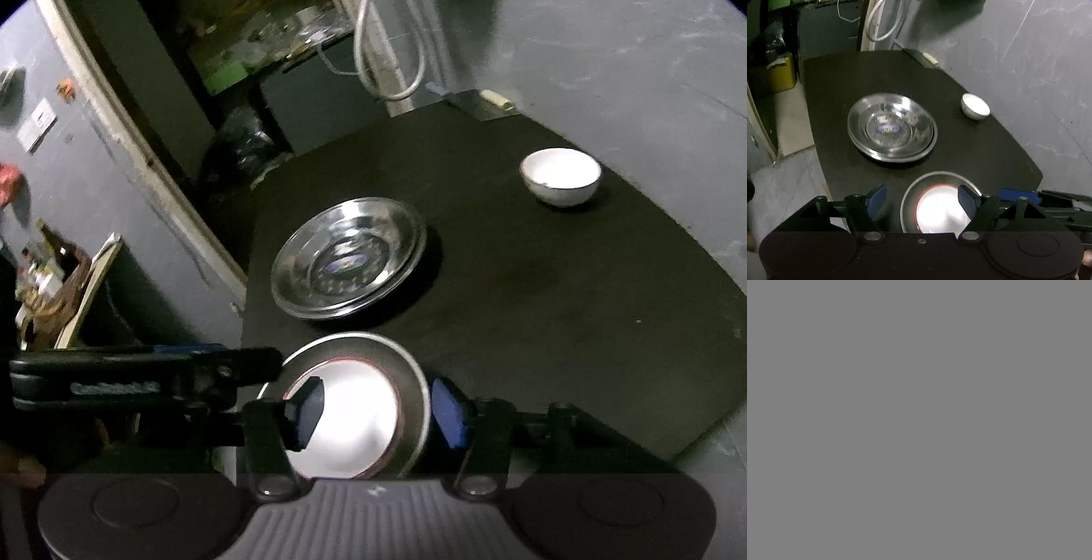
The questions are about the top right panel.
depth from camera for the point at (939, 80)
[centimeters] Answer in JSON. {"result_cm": 54}
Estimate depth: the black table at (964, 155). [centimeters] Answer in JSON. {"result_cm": 35}
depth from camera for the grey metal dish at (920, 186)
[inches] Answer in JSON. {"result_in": 8}
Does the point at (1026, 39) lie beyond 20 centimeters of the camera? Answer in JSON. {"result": true}
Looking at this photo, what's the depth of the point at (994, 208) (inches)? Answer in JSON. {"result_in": 3}
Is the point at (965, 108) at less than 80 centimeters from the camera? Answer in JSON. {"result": true}
